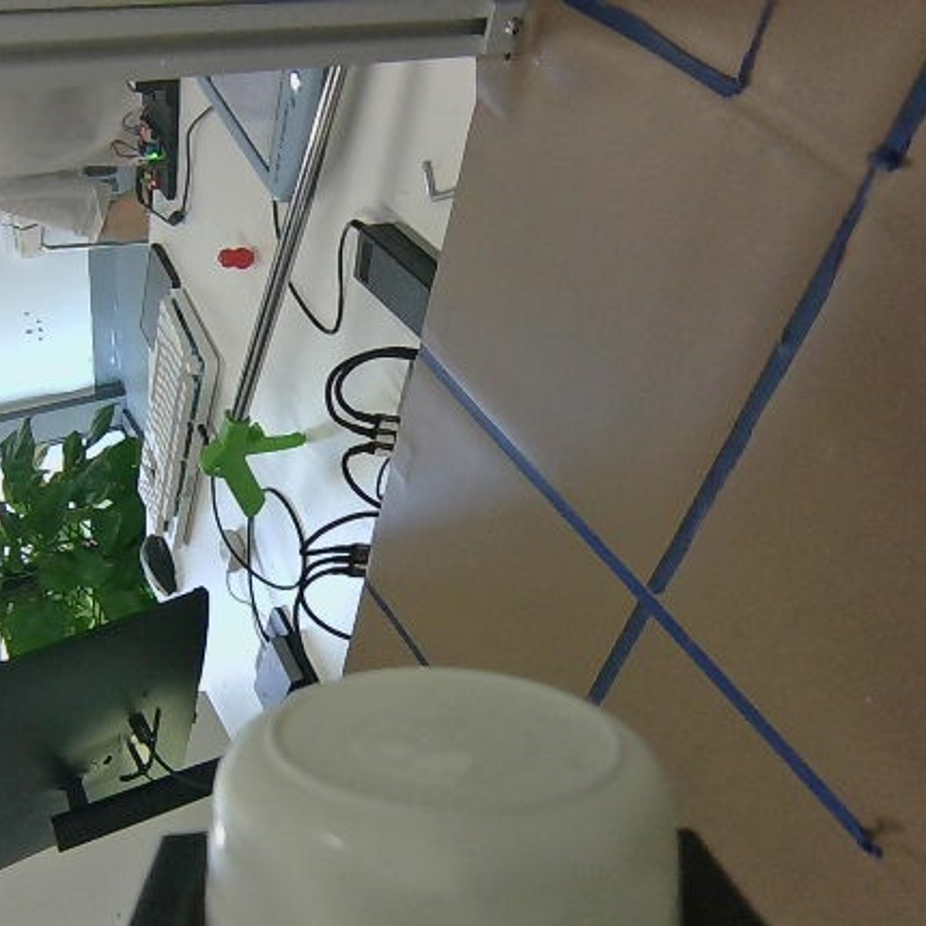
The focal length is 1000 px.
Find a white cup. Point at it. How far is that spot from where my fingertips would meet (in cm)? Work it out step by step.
Where the fingertips would meet: at (424, 877), depth ≈ 16.0 cm
White cup: at (444, 845), depth ≈ 10.4 cm
Forward = object depth - fingertip depth = 10.4 - 16.0 = -5.6 cm
Right of the fingertips ≈ -0.2 cm
Down from the fingertips ≈ -2.4 cm
Straight-line distance = √(forward² + right² + down²) = √((-5.6)² + (-0.2)² + (-2.4)²) = 6.1 cm
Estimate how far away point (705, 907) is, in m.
0.127
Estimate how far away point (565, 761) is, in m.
0.120
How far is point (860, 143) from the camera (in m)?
0.379
